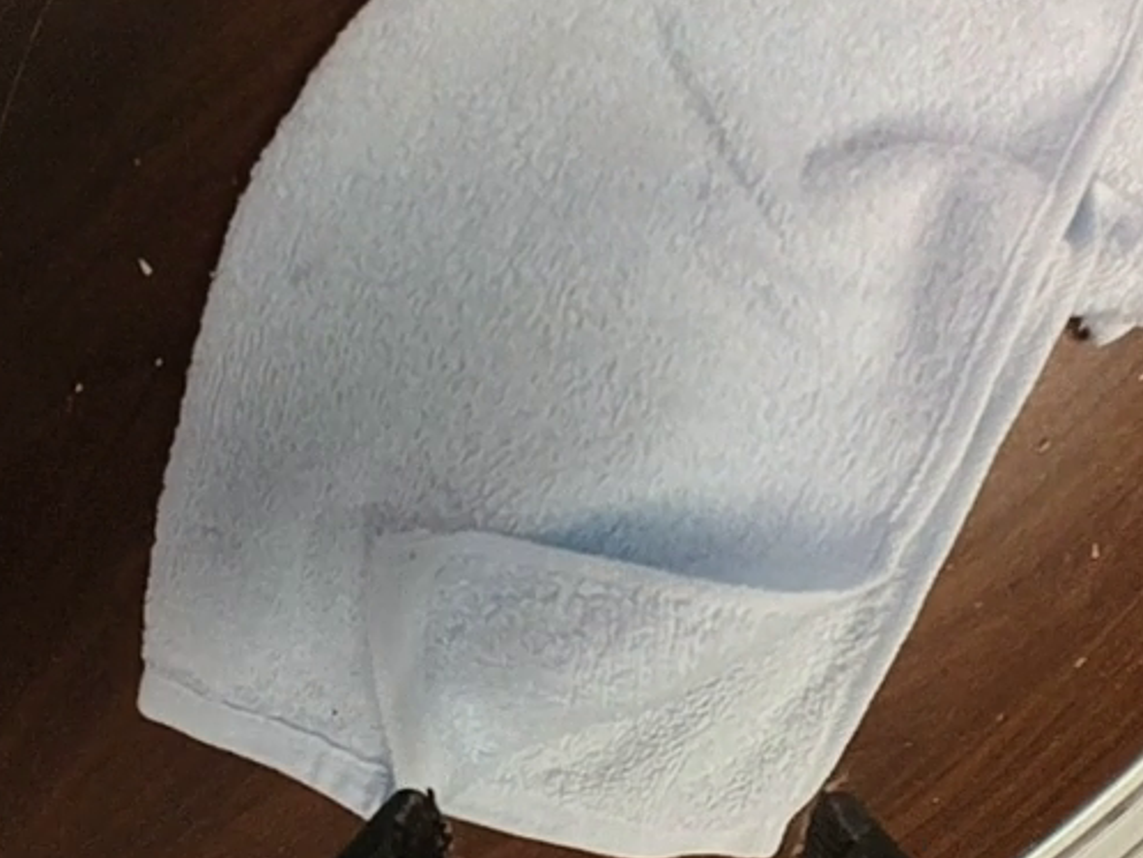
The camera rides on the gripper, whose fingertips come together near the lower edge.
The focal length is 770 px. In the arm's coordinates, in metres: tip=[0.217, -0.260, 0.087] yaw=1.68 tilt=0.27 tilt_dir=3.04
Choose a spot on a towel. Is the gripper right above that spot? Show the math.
Towel: at (665, 249)
Going straight down, the gripper lands at: (603, 660)
Offset right in the image ≈ 0.013 m
Offset up in the image ≈ 0.078 m
Image right, in the arm's axes = (cos(yaw), sin(yaw)) = (cos(1.68), sin(1.68)) = (-0.109, 0.994)
Image up, in the arm's axes = (-sin(yaw), cos(yaw)) = (-0.994, -0.109)
Move = offset right × image right + offset up × image up = 0.013 × (-0.109, 0.994) + 0.078 × (-0.994, -0.109) = (-0.079, 0.004) m
New position = tip + move = (0.217, -0.260) + (-0.079, 0.004) = (0.138, -0.256) m
Distance to move = √((-0.079)² + 0.004²) = 0.079 m
Lined up (within 0.02 m)? 0.079 ≥ 0.02, so no
